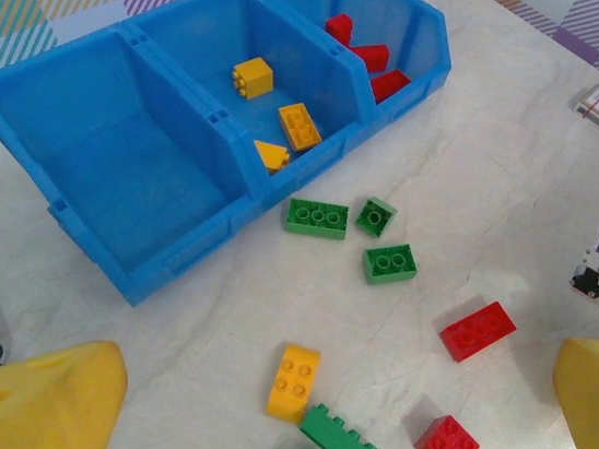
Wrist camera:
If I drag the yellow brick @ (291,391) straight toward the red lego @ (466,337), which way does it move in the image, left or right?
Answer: right
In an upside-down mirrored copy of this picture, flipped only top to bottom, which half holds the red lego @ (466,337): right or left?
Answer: right
